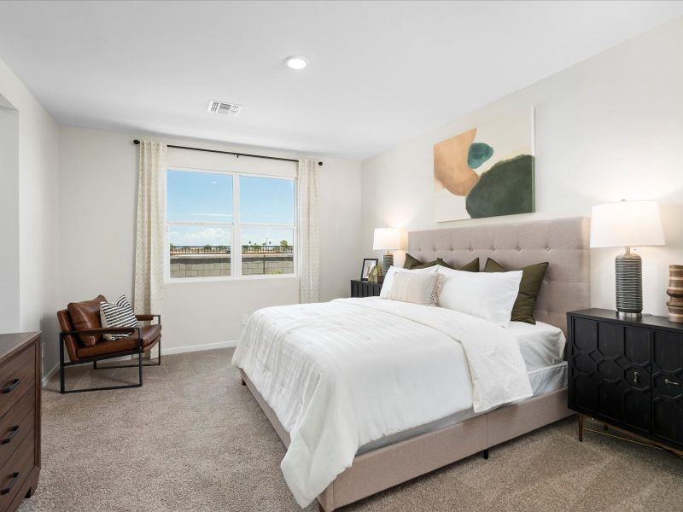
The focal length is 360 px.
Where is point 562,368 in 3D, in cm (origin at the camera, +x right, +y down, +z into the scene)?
(155, 79, 251)

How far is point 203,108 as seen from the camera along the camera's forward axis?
3510 millimetres

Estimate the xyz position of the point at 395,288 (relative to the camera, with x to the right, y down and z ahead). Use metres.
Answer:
(0.51, 0.31, 3.38)

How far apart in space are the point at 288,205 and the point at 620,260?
399 centimetres

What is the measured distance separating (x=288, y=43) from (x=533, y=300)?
260cm

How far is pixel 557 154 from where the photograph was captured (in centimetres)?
285

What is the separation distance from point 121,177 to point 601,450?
509cm

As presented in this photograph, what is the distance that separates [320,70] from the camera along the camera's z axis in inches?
109

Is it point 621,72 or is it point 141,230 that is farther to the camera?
point 141,230

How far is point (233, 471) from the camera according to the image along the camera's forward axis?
2.01 metres

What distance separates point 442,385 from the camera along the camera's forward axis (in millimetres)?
1909

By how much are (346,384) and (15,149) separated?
10.7 feet

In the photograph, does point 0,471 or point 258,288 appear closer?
point 0,471

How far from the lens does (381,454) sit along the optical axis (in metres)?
1.73

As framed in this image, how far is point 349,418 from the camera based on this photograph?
1.64 m

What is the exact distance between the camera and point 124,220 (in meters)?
4.21

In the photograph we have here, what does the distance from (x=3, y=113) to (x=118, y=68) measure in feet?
3.45

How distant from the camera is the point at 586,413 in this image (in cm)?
225

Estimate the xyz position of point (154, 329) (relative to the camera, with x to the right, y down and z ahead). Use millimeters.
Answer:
(-1931, 764, 3693)

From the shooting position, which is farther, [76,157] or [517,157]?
[76,157]

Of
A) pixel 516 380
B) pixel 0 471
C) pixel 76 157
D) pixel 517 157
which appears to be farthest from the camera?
pixel 76 157

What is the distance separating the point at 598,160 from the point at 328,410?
257 centimetres

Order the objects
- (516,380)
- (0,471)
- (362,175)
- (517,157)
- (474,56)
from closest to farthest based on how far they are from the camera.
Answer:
(0,471) → (516,380) → (474,56) → (517,157) → (362,175)
